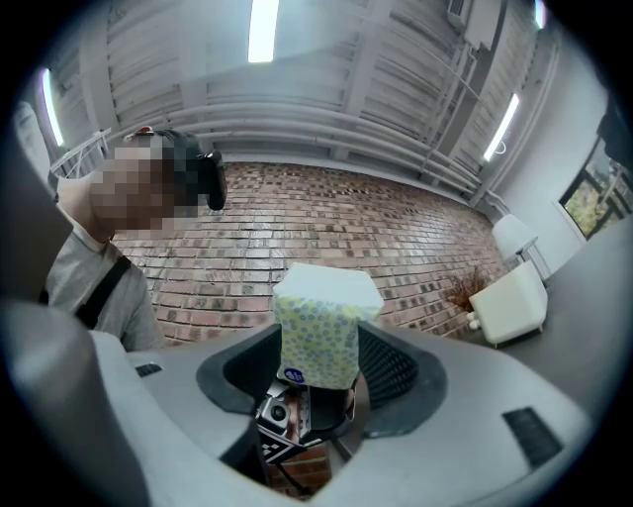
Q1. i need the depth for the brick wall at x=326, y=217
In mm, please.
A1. 810 mm

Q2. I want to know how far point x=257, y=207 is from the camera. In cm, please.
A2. 75.3 cm

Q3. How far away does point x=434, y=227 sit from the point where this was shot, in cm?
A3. 103.9 cm

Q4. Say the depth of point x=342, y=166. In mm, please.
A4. 1287 mm

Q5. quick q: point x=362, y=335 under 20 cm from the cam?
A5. Yes

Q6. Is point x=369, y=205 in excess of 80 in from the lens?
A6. No

